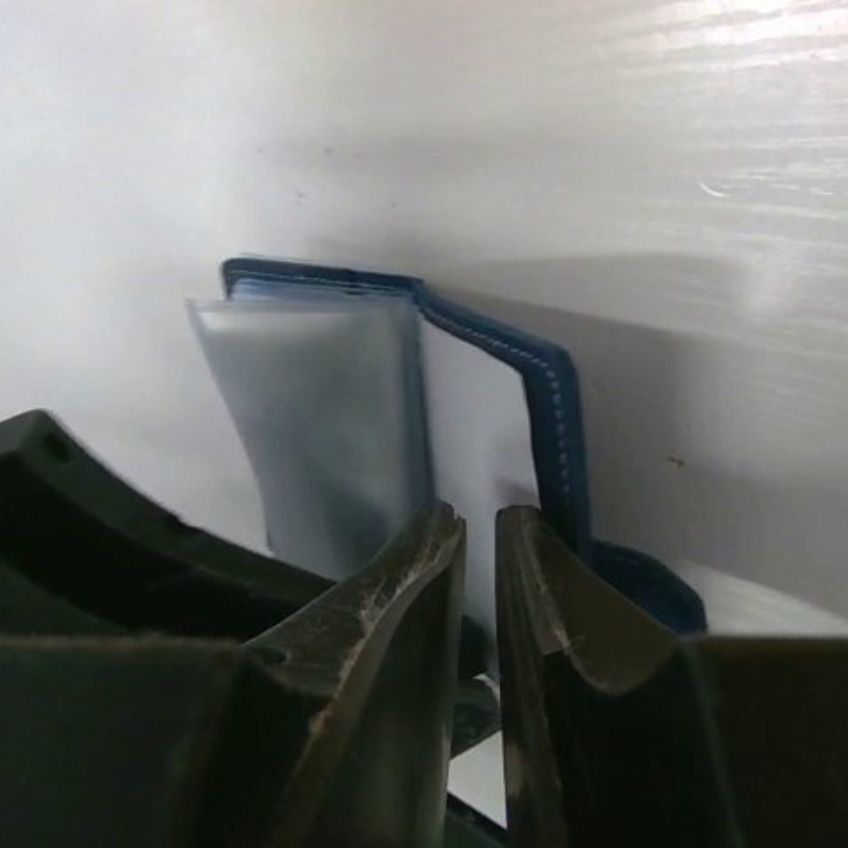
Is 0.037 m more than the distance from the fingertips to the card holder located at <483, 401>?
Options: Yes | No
Yes

